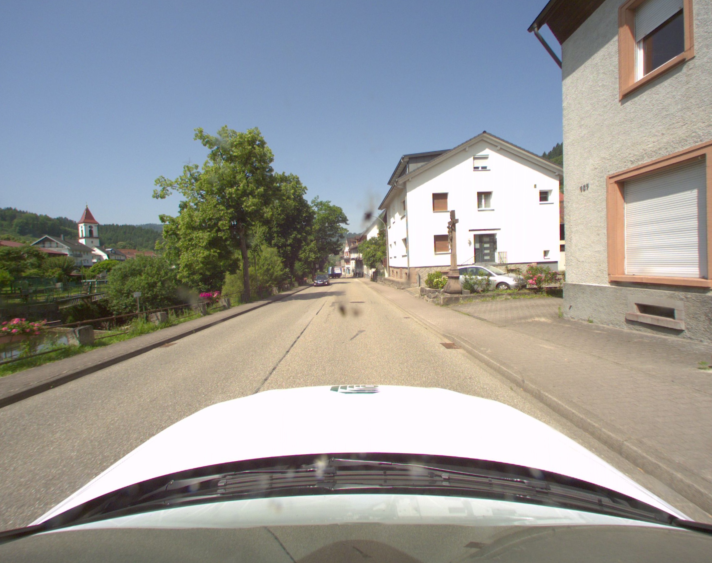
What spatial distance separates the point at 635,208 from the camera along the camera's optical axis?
5.97 metres

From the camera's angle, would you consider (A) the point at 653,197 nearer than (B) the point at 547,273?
Yes

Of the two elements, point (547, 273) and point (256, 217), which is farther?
point (256, 217)

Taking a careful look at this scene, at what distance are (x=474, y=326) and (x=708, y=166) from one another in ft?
16.2

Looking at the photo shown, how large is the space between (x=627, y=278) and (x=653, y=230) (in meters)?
0.96

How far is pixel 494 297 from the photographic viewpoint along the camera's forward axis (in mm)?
12205

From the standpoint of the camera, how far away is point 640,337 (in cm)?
533

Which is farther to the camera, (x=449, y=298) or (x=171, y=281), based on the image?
(x=171, y=281)

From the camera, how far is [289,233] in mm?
34347

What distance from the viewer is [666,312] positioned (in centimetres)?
550

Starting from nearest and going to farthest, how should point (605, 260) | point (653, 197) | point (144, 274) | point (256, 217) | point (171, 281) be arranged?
point (653, 197) → point (605, 260) → point (256, 217) → point (144, 274) → point (171, 281)

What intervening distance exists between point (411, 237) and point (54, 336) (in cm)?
1857

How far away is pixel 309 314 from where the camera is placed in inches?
441

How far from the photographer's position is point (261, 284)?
24.8 meters

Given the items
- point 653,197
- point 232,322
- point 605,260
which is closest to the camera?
point 653,197

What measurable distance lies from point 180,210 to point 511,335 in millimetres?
18566

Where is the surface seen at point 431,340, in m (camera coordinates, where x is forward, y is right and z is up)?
(6.68, 1.68, -1.29)

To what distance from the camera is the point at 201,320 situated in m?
10.6

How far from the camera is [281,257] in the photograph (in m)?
34.0

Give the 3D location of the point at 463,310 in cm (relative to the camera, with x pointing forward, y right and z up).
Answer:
(1052, 376, -101)

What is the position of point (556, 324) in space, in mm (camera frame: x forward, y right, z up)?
(7067, 4681, -997)

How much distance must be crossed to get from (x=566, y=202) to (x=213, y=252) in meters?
14.6

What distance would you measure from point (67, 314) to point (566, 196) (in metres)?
31.1
